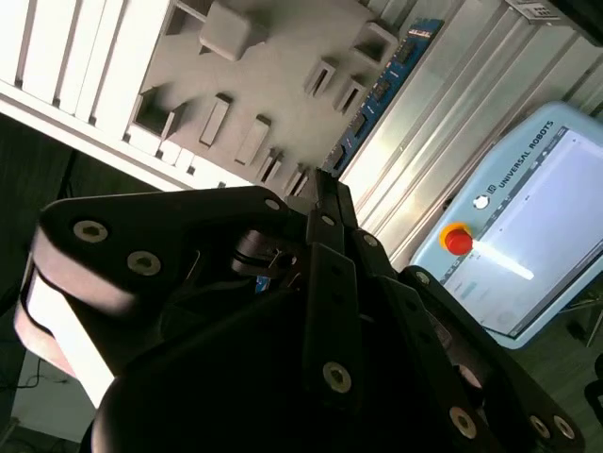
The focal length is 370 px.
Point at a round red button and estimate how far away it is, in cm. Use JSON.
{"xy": [459, 241], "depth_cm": 41.5}
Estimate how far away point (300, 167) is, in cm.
41.9
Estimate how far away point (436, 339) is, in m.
0.089
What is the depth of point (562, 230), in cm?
44.3
